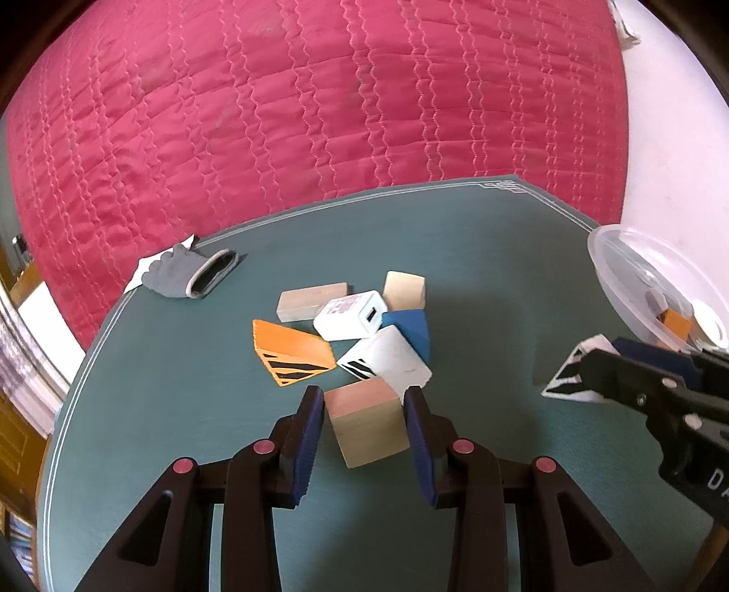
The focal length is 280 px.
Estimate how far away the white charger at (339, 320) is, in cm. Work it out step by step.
Actual size ≈ 5.3 cm
Edge pixels: (313, 326), (387, 310)
Apparent size = √((387 - 313)² + (326 - 310)²) = 76 px
Distance from the camera = focal length × actual size / apparent size = 280 × 5.3 / 76 = 19.5 cm
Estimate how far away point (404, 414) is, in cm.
11.4
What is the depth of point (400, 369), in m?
0.16
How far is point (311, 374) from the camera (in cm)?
18.6
